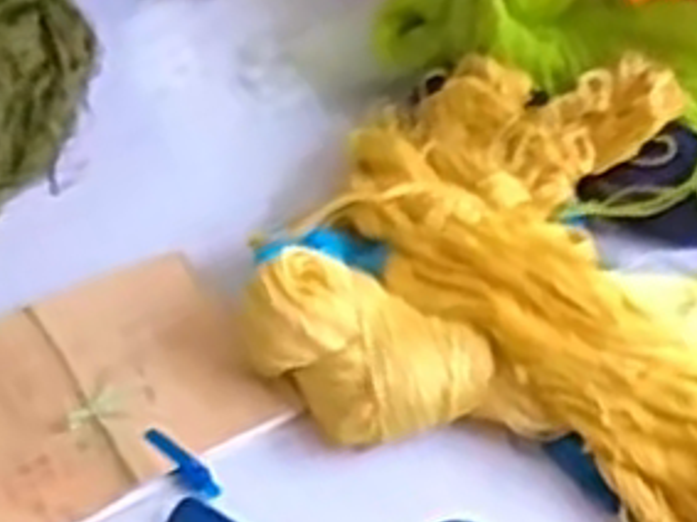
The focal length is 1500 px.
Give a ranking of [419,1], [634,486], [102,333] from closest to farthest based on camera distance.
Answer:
[634,486] < [102,333] < [419,1]

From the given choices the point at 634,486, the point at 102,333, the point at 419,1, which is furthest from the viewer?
the point at 419,1

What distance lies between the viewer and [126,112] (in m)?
1.02

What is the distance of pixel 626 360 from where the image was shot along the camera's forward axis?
79.9cm

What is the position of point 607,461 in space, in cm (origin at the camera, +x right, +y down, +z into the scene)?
(13.6, 10.6, 79.2)

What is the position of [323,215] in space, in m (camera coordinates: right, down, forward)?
(-0.015, -0.027, 0.891)

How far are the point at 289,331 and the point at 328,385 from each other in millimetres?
37

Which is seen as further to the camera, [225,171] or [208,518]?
[225,171]

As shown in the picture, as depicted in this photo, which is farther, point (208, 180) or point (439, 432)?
point (208, 180)

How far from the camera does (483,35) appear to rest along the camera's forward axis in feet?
3.04

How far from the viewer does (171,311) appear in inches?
34.97

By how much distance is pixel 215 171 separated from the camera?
997 millimetres

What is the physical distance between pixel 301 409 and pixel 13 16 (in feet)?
1.30

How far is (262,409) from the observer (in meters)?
0.84

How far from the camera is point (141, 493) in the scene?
81.1cm

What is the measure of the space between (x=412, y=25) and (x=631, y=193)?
19.6 cm

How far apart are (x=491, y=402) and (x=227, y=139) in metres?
0.29

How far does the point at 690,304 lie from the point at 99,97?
42.3cm

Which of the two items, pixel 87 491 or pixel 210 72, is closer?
pixel 87 491

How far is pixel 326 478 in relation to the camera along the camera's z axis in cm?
80.8

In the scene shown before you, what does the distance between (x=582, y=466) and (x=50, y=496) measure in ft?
0.95

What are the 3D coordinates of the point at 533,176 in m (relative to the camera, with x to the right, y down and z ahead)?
(0.109, -0.050, 0.902)

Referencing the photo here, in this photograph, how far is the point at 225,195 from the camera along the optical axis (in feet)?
3.25
